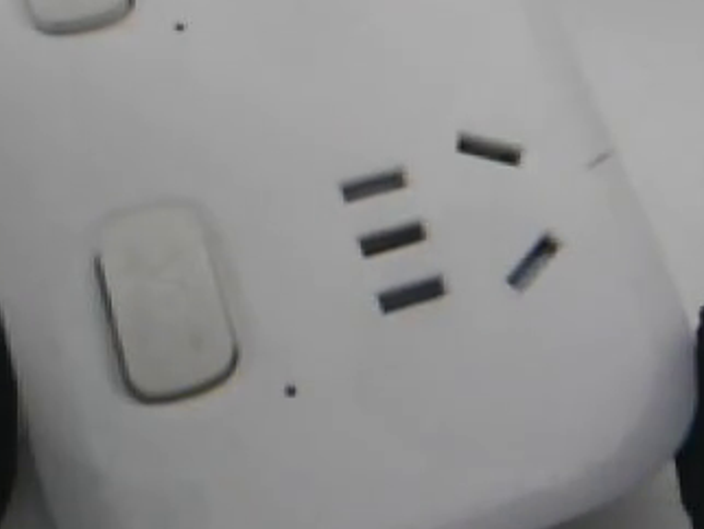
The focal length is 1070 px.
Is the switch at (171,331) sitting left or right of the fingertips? Left
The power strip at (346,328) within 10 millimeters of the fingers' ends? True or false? False
